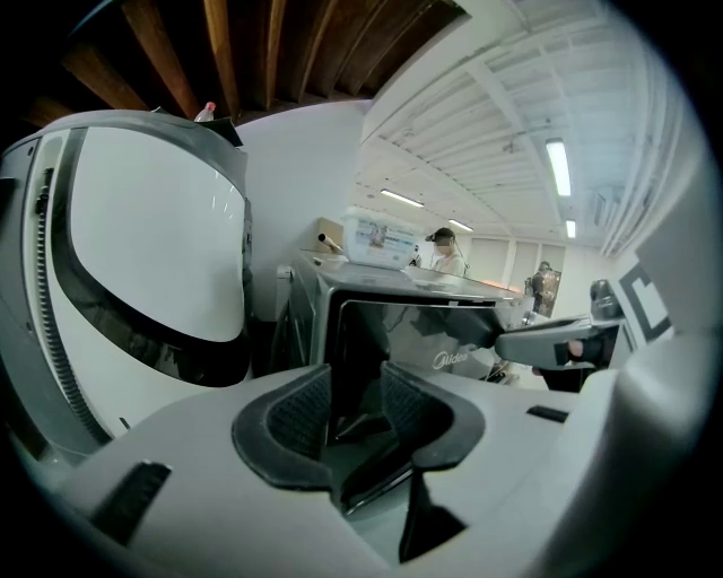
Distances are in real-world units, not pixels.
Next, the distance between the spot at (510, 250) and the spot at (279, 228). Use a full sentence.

The straight-line distance between the spot at (510, 250) and the spot at (279, 228) is 6.02 m.

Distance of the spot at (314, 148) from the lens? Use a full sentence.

The spot at (314, 148) lies at roughly 1.22 m from the camera.

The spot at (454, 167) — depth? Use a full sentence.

Along the camera's viewing axis, the spot at (454, 167) is 2.26 m out.

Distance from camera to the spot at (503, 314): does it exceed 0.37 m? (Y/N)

N

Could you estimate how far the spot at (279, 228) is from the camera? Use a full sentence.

The spot at (279, 228) appears at a camera distance of 1.30 m.

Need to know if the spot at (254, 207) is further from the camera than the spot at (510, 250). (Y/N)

N

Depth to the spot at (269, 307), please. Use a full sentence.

From where the picture was taken, the spot at (269, 307) is about 1.43 m away.

